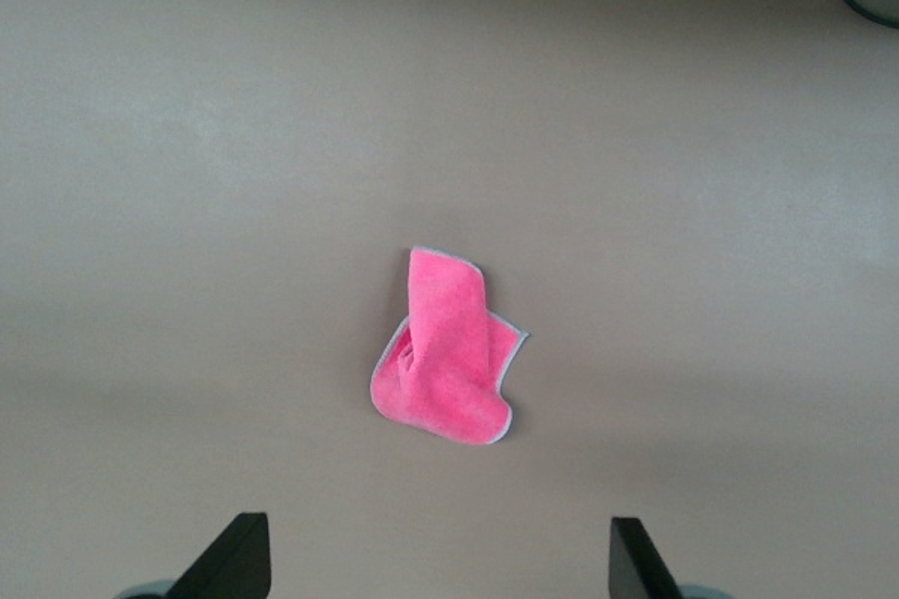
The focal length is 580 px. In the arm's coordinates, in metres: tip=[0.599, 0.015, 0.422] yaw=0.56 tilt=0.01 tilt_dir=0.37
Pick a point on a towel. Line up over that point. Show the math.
Towel: at (447, 357)
Where the gripper would land: (462, 332)
Gap right in the picture ≈ -0.015 m
Gap up in the picture ≈ -0.021 m
Picture right, in the arm's axes = (cos(yaw), sin(yaw)) = (cos(0.56), sin(0.56)) = (0.847, 0.531)
Picture up, in the arm's axes = (-sin(yaw), cos(yaw)) = (-0.531, 0.847)
Move = gap right × picture right + gap up × picture up = -0.015 × (0.847, 0.531) + (-0.021) × (-0.531, 0.847) = (-0.002, -0.026) m
New position = tip + move = (0.599, 0.015) + (-0.002, -0.026) = (0.597, -0.011) m
Distance to move = √((-0.002)² + (-0.026)²) = 0.026 m
Already lined up (within 0.02 m)? 0.026 ≥ 0.02, so no
